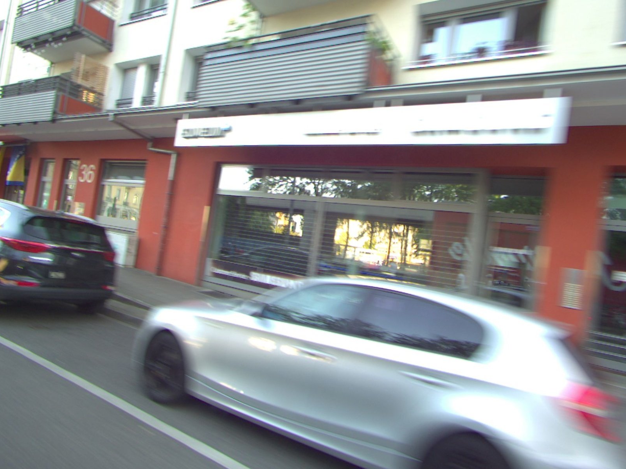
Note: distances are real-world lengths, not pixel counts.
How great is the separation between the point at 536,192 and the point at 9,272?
9.39 metres

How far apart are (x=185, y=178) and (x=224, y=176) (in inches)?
42.5

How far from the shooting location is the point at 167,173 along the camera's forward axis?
35.7ft

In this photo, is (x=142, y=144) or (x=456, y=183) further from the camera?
(x=142, y=144)

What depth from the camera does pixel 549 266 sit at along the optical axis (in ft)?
19.7

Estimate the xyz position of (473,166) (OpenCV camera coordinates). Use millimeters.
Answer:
(2813, -1145, 6746)

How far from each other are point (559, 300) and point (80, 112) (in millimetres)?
13528

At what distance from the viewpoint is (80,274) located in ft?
19.1

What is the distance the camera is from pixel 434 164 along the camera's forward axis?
279 inches

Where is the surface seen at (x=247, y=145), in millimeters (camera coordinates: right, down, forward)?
(-1323, -1715, 7822)

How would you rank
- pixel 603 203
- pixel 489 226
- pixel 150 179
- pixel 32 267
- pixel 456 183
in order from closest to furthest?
pixel 32 267 → pixel 603 203 → pixel 489 226 → pixel 456 183 → pixel 150 179

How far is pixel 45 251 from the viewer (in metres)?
5.43

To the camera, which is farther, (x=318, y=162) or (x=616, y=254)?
(x=616, y=254)

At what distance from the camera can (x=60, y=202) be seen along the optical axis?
544 inches

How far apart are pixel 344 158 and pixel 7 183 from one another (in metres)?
14.3

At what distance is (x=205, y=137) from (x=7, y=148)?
38.8ft

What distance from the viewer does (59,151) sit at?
13973mm

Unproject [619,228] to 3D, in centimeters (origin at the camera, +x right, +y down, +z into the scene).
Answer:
(474, -8, 589)

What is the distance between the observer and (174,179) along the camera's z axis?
10674mm

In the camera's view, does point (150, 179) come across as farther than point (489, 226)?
Yes

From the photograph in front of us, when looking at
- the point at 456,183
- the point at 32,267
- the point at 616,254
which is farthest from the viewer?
the point at 616,254

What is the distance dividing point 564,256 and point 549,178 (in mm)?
1446

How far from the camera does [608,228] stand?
5958 millimetres
